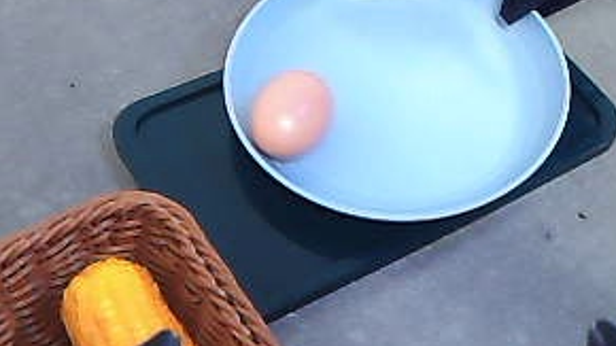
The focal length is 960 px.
Question: Please work out how wide the egg is. Report lengths in millimetres. Format: JSON
Answer: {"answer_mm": 45}

Question: Can you see whether the egg or the yellow corn cob is farther from the camera? Format: JSON
Answer: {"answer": "egg"}

